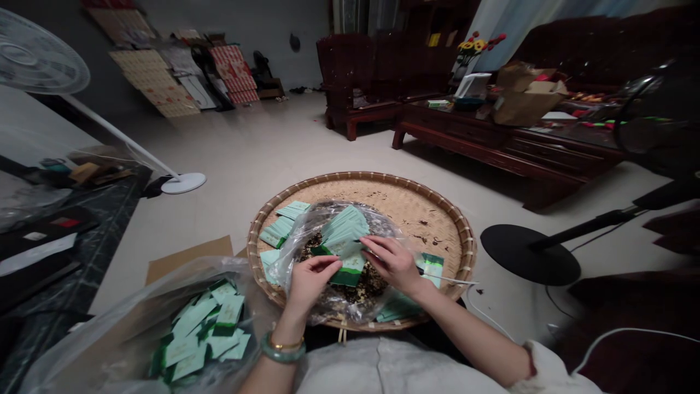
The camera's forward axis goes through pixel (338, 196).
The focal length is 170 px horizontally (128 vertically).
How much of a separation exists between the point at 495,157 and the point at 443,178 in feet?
1.40

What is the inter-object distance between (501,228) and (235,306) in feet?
4.38

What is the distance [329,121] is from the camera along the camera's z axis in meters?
2.27

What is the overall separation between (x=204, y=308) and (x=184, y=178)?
1550mm

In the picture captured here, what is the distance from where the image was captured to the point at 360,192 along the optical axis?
2.478 ft

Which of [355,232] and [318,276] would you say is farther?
[355,232]

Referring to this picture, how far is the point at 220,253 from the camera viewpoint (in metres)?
0.66

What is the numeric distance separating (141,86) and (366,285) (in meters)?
4.90

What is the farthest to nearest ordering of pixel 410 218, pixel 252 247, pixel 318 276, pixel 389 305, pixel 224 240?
pixel 224 240 > pixel 410 218 > pixel 252 247 > pixel 389 305 > pixel 318 276

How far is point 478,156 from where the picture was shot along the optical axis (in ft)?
4.04

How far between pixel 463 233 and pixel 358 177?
0.47 metres

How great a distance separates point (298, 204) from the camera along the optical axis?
721 mm

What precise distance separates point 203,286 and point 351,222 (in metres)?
0.76

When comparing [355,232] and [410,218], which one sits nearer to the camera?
[355,232]

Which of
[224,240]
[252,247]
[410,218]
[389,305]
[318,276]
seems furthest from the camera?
[224,240]

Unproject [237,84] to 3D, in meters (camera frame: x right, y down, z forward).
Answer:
(-2.227, -3.300, 3.775)

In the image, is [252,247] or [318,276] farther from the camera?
[252,247]

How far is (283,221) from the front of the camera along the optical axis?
2.029 feet

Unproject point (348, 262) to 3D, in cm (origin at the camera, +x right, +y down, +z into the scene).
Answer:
(2.1, 16.8, 32.7)

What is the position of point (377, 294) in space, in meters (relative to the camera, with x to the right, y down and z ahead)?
(0.088, 0.288, 0.378)

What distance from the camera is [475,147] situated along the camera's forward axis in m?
1.18

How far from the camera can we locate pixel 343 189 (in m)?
0.77

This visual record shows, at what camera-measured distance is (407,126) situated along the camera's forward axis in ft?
5.02
